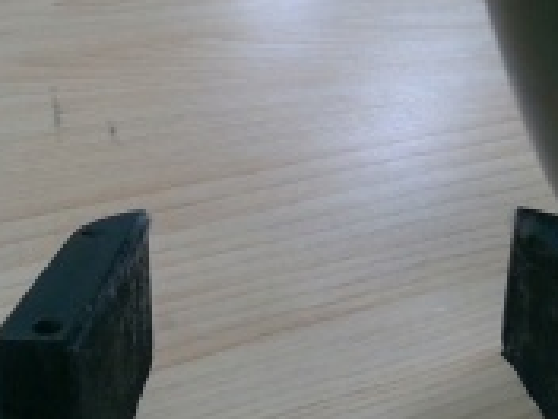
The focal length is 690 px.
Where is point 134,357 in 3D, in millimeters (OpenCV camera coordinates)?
(-20, 21, 95)

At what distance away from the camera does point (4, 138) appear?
27.2cm

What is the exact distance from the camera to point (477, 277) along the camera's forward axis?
23.3 centimetres

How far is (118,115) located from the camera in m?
0.288

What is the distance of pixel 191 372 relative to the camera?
0.197 metres

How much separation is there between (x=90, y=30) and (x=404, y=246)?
0.198 meters

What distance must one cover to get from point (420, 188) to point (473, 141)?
0.143 ft

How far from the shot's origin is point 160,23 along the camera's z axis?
35.0 cm

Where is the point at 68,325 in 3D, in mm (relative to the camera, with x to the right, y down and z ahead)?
(-22, 12, 71)

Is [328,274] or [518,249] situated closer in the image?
[518,249]

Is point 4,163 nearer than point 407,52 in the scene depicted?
Yes

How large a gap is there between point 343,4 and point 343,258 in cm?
19.3

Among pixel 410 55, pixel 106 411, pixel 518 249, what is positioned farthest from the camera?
pixel 410 55

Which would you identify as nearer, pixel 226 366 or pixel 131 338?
pixel 131 338

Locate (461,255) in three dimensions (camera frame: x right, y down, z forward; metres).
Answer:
(0.063, 0.016, 0.240)

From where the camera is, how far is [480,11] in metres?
0.385

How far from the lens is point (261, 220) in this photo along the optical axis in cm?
24.7

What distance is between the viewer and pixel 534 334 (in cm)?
9.7

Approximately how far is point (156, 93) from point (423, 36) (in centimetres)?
14.5

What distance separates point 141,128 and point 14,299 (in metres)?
0.097

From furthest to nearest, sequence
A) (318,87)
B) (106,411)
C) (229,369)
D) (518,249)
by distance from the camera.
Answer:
(318,87) → (229,369) → (518,249) → (106,411)

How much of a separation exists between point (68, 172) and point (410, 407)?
0.496 ft

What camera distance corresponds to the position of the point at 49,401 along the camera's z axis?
70mm
